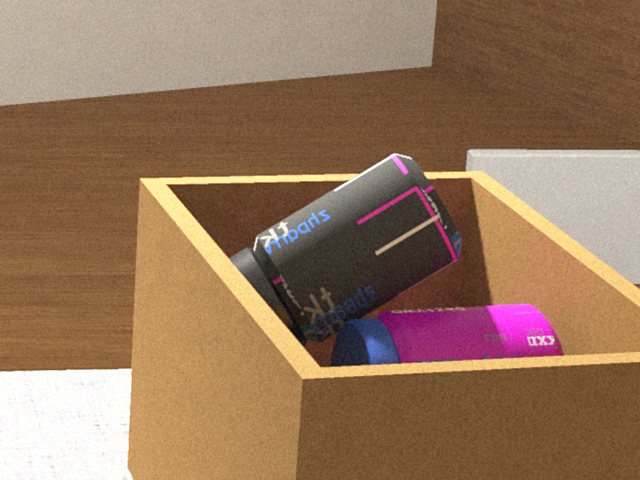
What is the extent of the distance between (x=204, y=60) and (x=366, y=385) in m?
4.041

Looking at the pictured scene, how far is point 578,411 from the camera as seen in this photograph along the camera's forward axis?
0.972 metres

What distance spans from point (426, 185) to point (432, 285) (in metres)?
0.172

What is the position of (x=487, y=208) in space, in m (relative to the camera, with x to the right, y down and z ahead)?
(0.093, -0.017, 1.222)

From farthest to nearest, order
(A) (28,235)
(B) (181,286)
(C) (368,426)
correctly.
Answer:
(A) (28,235), (B) (181,286), (C) (368,426)

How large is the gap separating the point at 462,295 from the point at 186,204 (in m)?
0.175

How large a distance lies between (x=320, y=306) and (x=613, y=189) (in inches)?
105.69

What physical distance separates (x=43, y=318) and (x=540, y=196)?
0.863m

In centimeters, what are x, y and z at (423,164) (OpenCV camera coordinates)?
(20.9, -15.2, 445.6)

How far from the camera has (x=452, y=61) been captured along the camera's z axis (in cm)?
524.8

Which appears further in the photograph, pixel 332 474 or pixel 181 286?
pixel 181 286

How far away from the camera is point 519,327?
3.571 feet

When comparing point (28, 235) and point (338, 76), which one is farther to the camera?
point (338, 76)

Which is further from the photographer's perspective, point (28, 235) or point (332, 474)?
point (28, 235)

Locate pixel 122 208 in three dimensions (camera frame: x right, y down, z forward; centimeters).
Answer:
(-36.0, -5.7, 402.5)

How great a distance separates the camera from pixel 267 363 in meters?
0.974

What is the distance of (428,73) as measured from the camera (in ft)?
17.194

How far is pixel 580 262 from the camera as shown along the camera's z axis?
1108mm

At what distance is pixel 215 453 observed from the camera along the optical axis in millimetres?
1063

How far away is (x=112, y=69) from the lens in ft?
15.781

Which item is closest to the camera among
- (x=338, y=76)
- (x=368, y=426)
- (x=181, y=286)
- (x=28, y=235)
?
(x=368, y=426)

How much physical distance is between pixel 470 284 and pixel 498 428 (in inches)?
11.57

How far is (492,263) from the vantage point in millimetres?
1218
